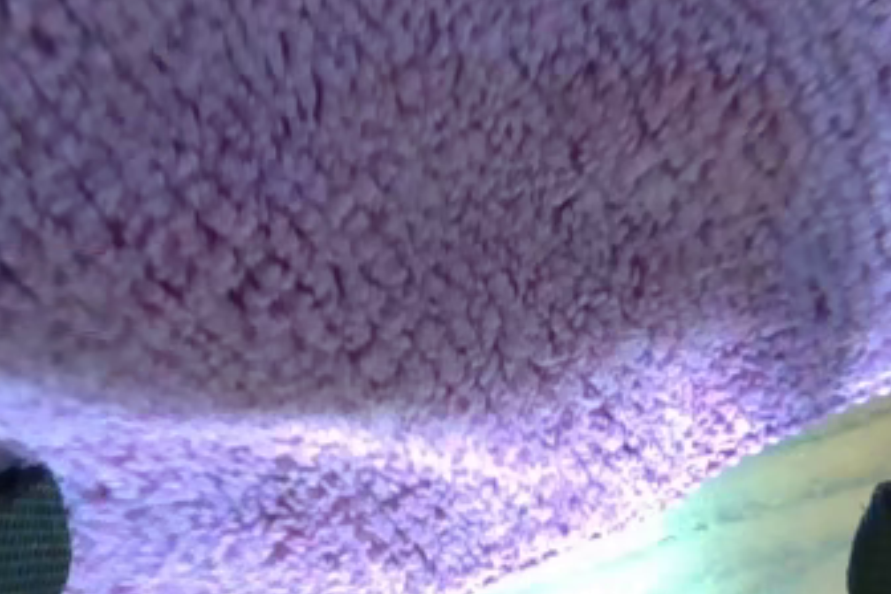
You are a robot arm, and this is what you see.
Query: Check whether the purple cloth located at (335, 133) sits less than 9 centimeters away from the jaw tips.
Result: Yes
